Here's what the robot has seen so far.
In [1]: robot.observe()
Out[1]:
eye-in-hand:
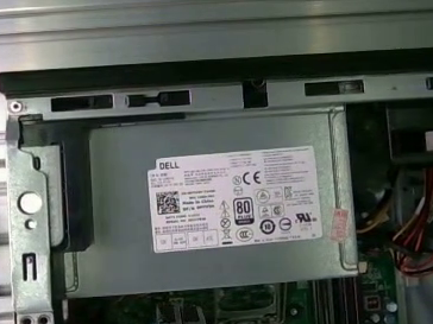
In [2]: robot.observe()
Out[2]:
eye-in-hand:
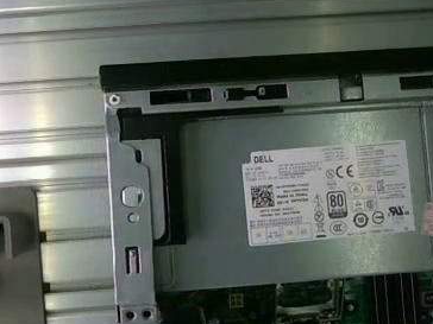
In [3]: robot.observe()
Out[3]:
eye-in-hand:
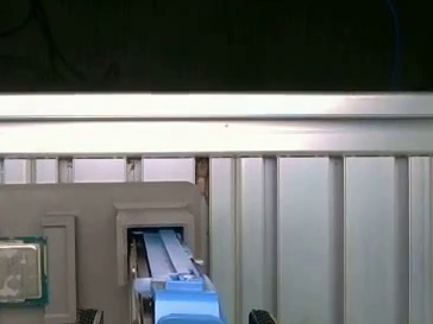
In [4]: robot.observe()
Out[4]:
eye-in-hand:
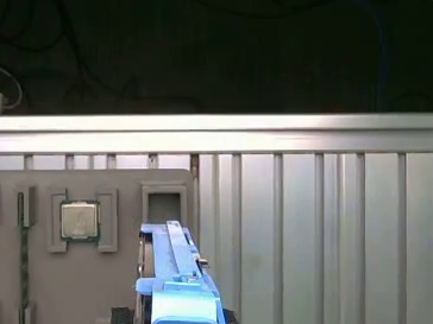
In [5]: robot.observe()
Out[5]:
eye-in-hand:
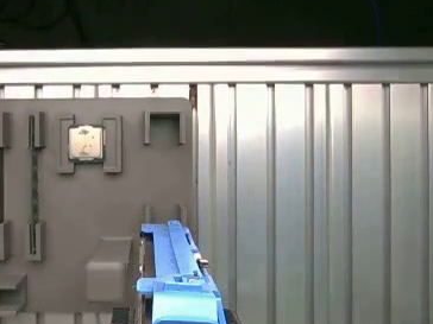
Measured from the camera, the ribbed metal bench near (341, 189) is 50.8 cm away.
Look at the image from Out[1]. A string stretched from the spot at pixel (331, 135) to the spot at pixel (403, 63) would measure 4.4 cm.
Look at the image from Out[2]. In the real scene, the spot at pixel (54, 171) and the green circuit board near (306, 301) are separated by 21.5 cm, point to point.
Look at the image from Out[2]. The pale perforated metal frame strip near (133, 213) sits 19.5 cm from the camera.
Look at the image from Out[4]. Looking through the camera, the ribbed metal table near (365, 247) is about 47.8 cm away.
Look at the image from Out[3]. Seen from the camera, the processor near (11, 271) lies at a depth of 24.2 cm.
